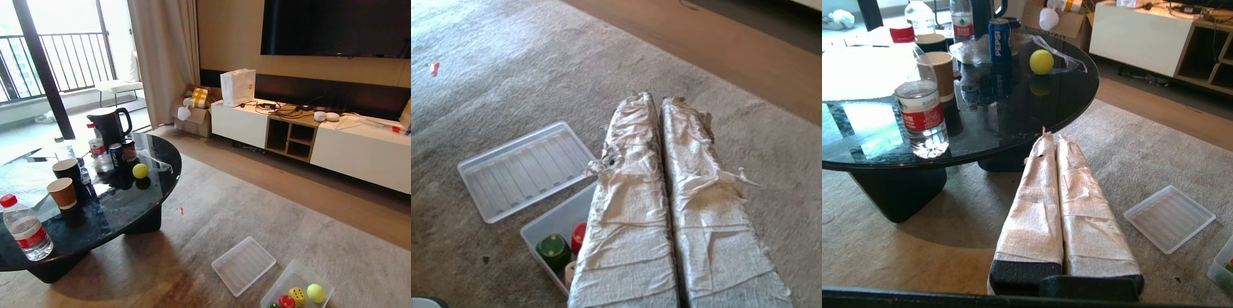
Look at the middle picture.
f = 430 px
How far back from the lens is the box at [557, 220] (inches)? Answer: Around 32.3 inches.
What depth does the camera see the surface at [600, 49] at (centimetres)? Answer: Depth: 129.2 centimetres.
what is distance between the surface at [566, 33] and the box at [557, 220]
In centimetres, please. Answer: Just about 74.6 centimetres.
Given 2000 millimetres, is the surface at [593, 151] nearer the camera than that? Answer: Yes
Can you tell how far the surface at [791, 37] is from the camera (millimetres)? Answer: Roughly 1364 millimetres from the viewpoint.
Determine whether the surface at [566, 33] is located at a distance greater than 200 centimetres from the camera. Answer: No
